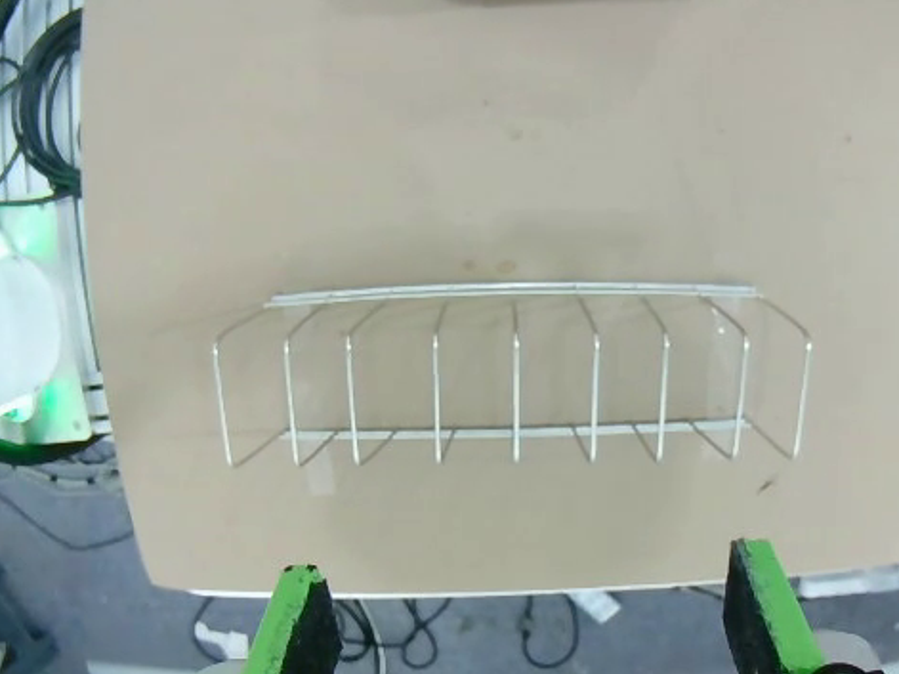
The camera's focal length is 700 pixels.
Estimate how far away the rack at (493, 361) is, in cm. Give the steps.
True size ≈ 11.1 cm
Opposite edges: (511, 283), (513, 460)
Size in the image = √((513 - 511)² + (460 - 283)²) = 177 px
Distance from the camera = focal length · true size / size in the image = 700 · 11.1 / 177 = 43.9 cm
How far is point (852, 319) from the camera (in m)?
0.42
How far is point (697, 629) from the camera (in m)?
1.53
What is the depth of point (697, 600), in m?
1.51
